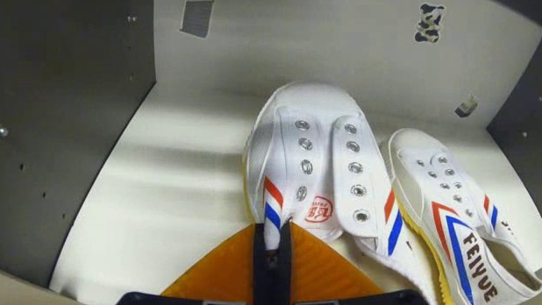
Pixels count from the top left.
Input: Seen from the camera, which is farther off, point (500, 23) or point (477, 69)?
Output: point (477, 69)
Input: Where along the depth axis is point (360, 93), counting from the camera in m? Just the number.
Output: 0.323
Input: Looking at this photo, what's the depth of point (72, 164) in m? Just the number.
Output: 0.167
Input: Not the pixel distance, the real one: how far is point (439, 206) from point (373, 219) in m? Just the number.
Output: 0.075
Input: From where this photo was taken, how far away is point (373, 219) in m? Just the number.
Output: 0.154
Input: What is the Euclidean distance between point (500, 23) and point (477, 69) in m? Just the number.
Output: 0.081
